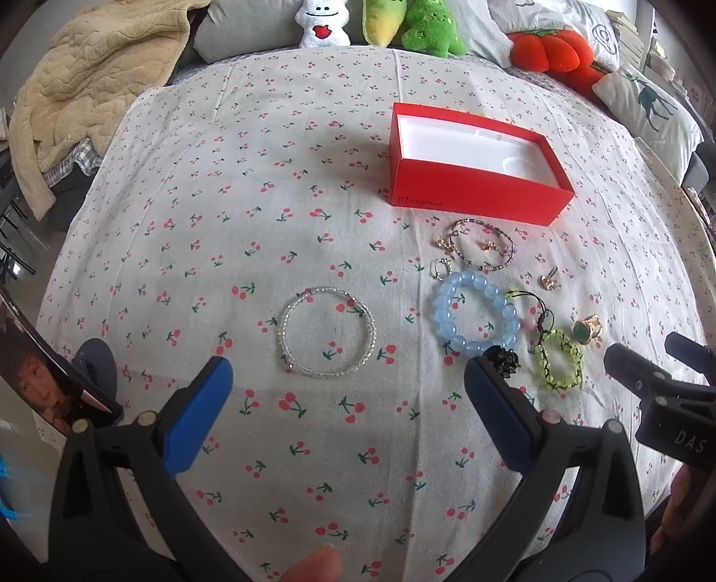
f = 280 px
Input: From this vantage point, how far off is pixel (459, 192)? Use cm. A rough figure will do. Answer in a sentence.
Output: Pixel (459, 192) sits 21 cm from the camera.
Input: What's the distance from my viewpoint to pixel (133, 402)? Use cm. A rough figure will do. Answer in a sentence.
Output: Looking through the camera, pixel (133, 402) is about 15 cm away.
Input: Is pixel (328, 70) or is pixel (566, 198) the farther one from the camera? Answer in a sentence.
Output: Of the two, pixel (328, 70) and pixel (566, 198), the farther is pixel (328, 70).
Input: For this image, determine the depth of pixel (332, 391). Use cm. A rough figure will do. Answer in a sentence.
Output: In this image, the depth of pixel (332, 391) is roughly 16 cm.
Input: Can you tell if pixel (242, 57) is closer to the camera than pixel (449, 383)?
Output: no
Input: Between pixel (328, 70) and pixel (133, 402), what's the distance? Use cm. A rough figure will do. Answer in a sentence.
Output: The straight-line distance between pixel (328, 70) and pixel (133, 402) is 50 cm.
